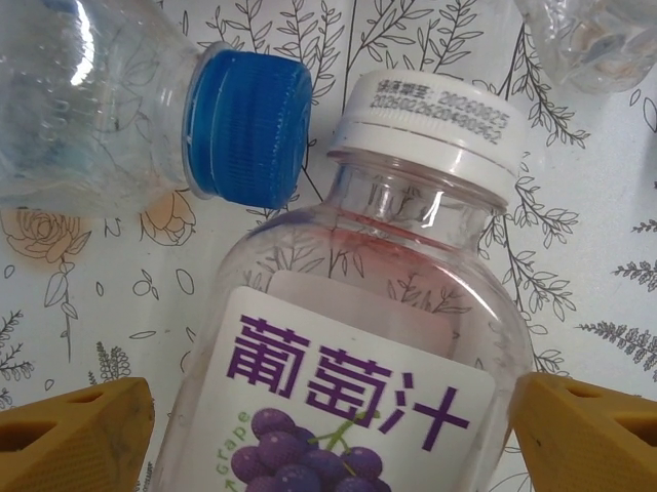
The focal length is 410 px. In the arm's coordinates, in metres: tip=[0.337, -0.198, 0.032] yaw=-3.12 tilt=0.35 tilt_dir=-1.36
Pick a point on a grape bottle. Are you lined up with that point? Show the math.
Grape bottle: at (354, 296)
Where the gripper would land: (332, 396)
Error right in the image ≈ 0.007 m
Error up in the image ≈ 0.029 m
Image right, in the arm's axes = (cos(yaw), sin(yaw)) = (cos(-3.12), sin(-3.12)) = (-1.000, -0.022)
Image up, in the arm's axes = (-sin(yaw), cos(yaw)) = (0.022, -1.000)
Move = error right · image right + error up · image up = 0.007 · (-1.000, -0.022) + 0.029 · (0.022, -1.000) = (-0.006, -0.029) m
New position = tip + move = (0.337, -0.198) + (-0.006, -0.029) = (0.331, -0.227) m
Length of the move = √((-0.006)² + (-0.029)²) = 0.030 m
Lined up (within 0.02 m)? 0.030 ≥ 0.02, so no
